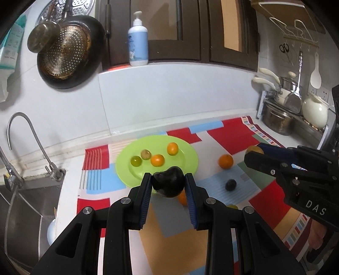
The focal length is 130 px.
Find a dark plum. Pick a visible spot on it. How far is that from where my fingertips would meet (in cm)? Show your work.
Where the fingertips would meet: at (167, 177), depth ≈ 13.1 cm
Dark plum: at (168, 184), depth ≈ 10.7 cm
Forward = object depth − fingertip depth = 10.7 − 13.1 = -2.4 cm
Right of the fingertips ≈ 0.1 cm
Down from the fingertips ≈ 0.0 cm
Distance = √(forward² + right² + down²) = √((-2.4)² + 0.1² + 0.0²) = 2.4 cm
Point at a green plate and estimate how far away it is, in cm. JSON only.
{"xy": [187, 167], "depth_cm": 32.1}
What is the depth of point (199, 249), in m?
0.165
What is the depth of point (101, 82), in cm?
30.9
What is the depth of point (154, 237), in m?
0.190
